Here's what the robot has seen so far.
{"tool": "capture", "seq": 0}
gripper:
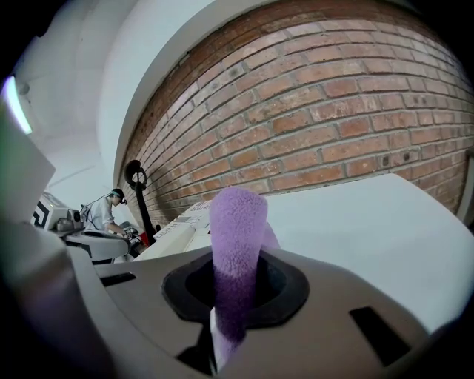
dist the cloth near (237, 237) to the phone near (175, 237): 15.1 cm
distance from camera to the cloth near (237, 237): 6.4 cm
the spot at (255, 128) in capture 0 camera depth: 33.1 cm
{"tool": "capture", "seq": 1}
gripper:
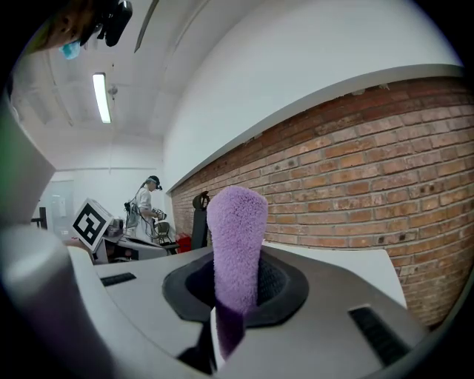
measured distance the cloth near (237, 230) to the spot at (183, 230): 247.9 cm
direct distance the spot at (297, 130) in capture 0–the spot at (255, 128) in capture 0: 12.7 cm
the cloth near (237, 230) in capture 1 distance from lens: 6.7 cm
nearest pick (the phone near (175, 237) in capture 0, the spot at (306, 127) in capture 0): The phone near (175, 237) in capture 0
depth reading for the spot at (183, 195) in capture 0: 64.1 cm
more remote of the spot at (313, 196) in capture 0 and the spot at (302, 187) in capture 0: The spot at (302, 187) in capture 0
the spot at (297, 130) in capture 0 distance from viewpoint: 28.3 cm
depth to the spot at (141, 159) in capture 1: 255.7 cm
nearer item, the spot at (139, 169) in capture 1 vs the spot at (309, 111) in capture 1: The spot at (309, 111) in capture 1
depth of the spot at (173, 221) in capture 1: 276.6 cm
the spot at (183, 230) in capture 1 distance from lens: 210.2 cm
